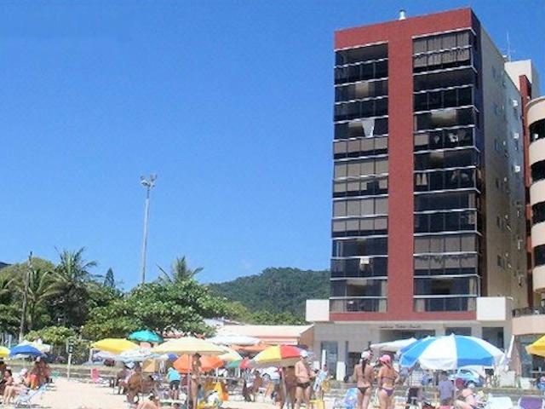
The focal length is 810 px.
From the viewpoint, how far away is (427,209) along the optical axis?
52.9 m

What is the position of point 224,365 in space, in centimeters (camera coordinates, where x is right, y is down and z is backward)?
(-195, 651, -3281)

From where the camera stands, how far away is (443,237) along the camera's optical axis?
5197cm

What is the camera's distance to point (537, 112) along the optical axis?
169 feet

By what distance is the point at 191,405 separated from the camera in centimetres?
2122

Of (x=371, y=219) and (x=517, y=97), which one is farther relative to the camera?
(x=517, y=97)

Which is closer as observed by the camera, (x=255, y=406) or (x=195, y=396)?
(x=195, y=396)

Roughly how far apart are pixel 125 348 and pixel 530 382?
71.1 ft

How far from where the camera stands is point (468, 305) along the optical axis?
5003 centimetres

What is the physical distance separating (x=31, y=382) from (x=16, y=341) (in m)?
44.4

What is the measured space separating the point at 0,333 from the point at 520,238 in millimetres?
43978

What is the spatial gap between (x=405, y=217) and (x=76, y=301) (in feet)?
94.6

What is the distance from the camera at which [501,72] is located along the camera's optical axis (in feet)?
202

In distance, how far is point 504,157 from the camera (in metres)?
60.2

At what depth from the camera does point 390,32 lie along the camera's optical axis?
56562 millimetres

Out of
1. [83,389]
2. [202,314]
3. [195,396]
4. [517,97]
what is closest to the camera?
[195,396]

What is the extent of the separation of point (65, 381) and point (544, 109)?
33.0 m

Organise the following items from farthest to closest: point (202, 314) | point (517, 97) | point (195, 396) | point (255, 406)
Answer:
point (517, 97)
point (202, 314)
point (255, 406)
point (195, 396)

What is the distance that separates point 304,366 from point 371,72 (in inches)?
1537

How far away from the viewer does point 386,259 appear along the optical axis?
5328 cm

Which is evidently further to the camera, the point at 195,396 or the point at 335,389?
the point at 335,389

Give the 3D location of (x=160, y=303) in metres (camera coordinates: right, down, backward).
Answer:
(-6.61, 5.86, -47.78)

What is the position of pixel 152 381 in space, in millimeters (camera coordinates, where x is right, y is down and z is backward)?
(-4015, 5888, -26969)
